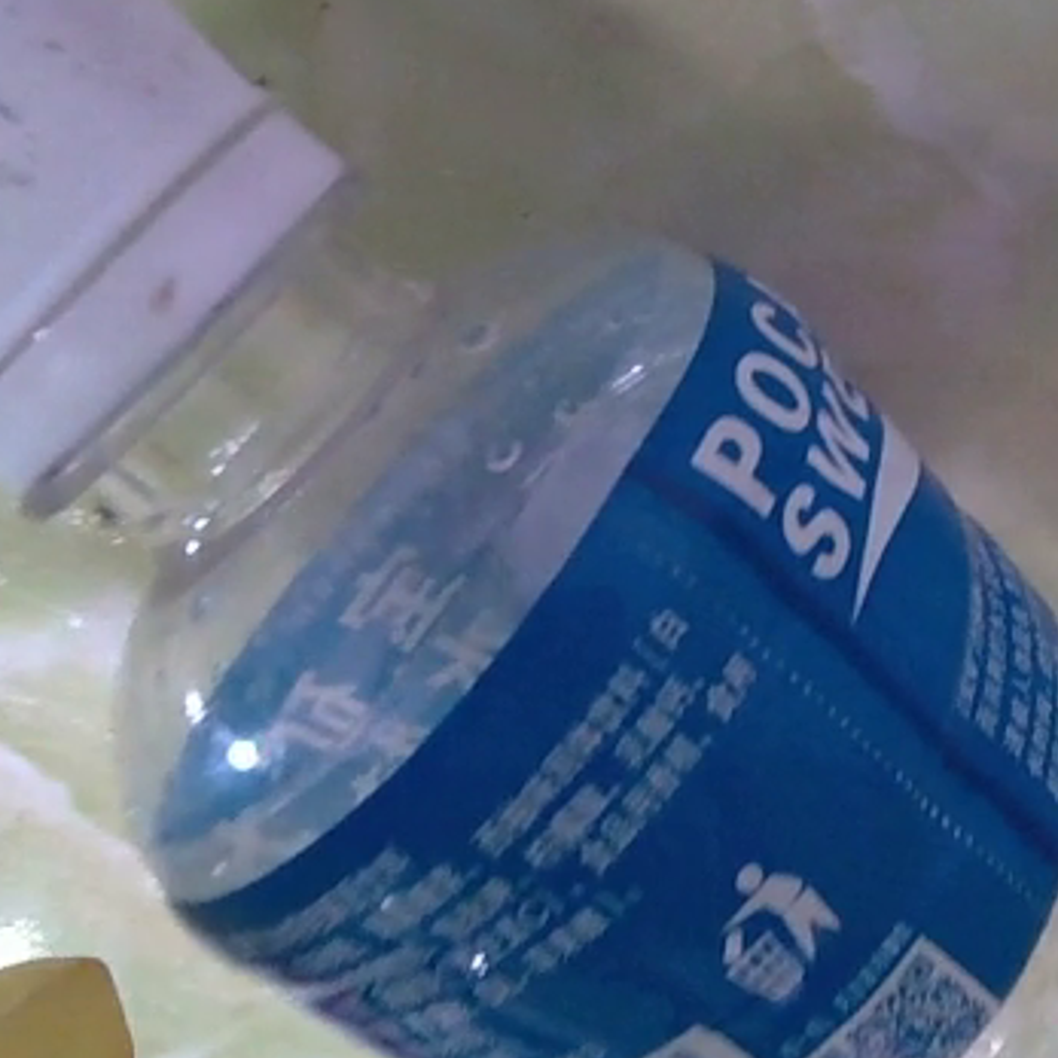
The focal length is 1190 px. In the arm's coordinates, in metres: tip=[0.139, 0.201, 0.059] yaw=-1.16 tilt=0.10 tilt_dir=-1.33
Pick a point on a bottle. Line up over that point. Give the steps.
Bottle: at (596, 721)
Where the gripper would land: (716, 1003)
Gap right in the image ~ -0.007 m
Gap up in the image ~ 0.036 m
Image right, in the arm's axes = (cos(yaw), sin(yaw)) = (cos(-1.16), sin(-1.16)) = (0.399, -0.917)
Image up, in the arm's axes = (-sin(yaw), cos(yaw)) = (0.917, 0.399)
Move = gap right * image right + gap up * image up = -0.007 * (0.399, -0.917) + 0.036 * (0.917, 0.399) = (0.030, 0.021) m
New position = tip + move = (0.139, 0.201) + (0.030, 0.021) = (0.169, 0.222) m
Length of the move = sqrt(0.030**2 + 0.021**2) = 0.037 m
Lined up before the move (within 0.02 m)? 0.037 >= 0.02, so no
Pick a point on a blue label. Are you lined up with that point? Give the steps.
Blue label: at (708, 879)
Where the gripper would land: (716, 1003)
Gap right in the image ~ -0.002 m
Gap up in the image ~ 0.026 m
Image right, in the arm's axes = (cos(yaw), sin(yaw)) = (cos(-1.16), sin(-1.16)) = (0.399, -0.917)
Image up, in the arm's axes = (-sin(yaw), cos(yaw)) = (0.917, 0.399)
Move = gap right * image right + gap up * image up = -0.002 * (0.399, -0.917) + 0.026 * (0.917, 0.399) = (0.023, 0.012) m
New position = tip + move = (0.139, 0.201) + (0.023, 0.012) = (0.162, 0.213) m
Length of the move = sqrt(0.023**2 + 0.012**2) = 0.026 m
Lined up (within 0.02 m)? 0.026 >= 0.02, so no
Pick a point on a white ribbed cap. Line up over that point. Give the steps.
White ribbed cap: at (38, 187)
Where the gripper would land: (716, 1003)
Gap right in the image ~ -0.037 m
Gap up in the image ~ 0.064 m
Image right, in the arm's axes = (cos(yaw), sin(yaw)) = (cos(-1.16), sin(-1.16)) = (0.399, -0.917)
Image up, in the arm's axes = (-sin(yaw), cos(yaw)) = (0.917, 0.399)
Move = gap right * image right + gap up * image up = -0.037 * (0.399, -0.917) + 0.064 * (0.917, 0.399) = (0.044, 0.059) m
New position = tip + move = (0.139, 0.201) + (0.044, 0.059) = (0.183, 0.260) m
Length of the move = sqrt(0.044**2 + 0.059**2) = 0.074 m
Lined up before the move (within 0.02 m)? 0.074 >= 0.02, so no
